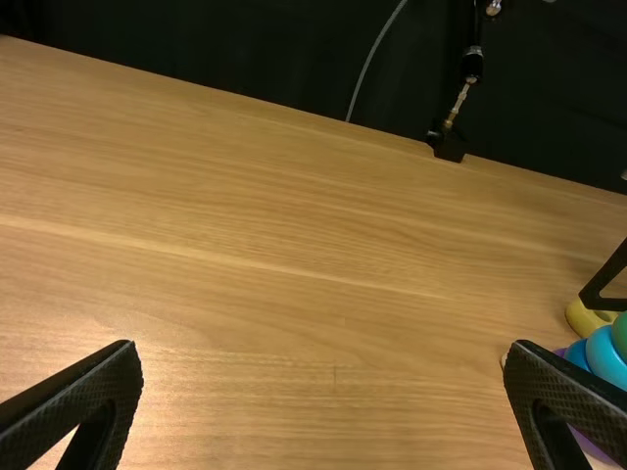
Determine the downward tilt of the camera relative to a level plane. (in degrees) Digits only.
38
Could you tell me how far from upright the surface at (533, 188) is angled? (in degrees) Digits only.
90
